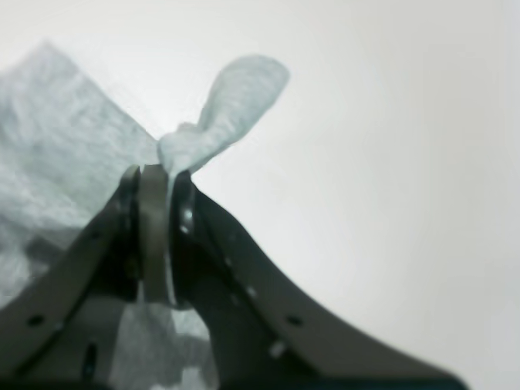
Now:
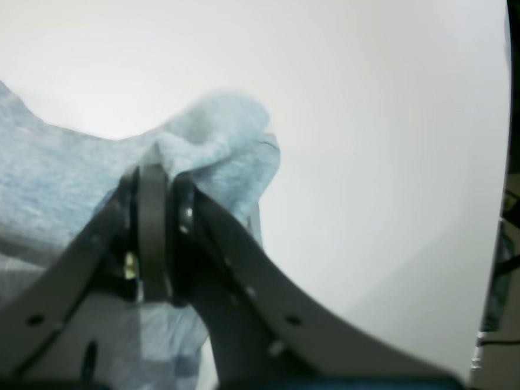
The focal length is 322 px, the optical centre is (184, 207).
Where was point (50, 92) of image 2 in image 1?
hidden
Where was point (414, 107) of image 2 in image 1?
[482, 290]
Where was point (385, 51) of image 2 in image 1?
[447, 225]
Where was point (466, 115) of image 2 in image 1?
out of view
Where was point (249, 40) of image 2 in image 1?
[269, 230]
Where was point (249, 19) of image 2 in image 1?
[270, 204]
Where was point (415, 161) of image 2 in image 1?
[478, 359]
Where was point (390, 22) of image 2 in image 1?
[457, 187]
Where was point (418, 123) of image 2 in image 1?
[486, 310]
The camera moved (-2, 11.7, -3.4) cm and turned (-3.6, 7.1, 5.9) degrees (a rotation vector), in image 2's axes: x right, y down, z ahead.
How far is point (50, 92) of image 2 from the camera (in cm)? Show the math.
In image 1: hidden, so can't triangulate
Estimated depth ≈ 18.2 cm
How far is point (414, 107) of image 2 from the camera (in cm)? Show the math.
In image 1: (482, 290)
Lens distortion: small
With the camera's turn undone = (482, 290) rotated by (3.6, -7.1, -5.9) degrees = (418, 236)
Parallax in y = 236 - 107 = 129 px
Pixels from centre = 236 - 207 = 29 px
Depth = (focal length * move down - pixels from centre * move ahead) / parallax = (322 * 11.7 - 29 * (-3.4)) / 129 = (3767.4 - (-98.6)) / 129 = 3866 / 129 = 30.0 cm
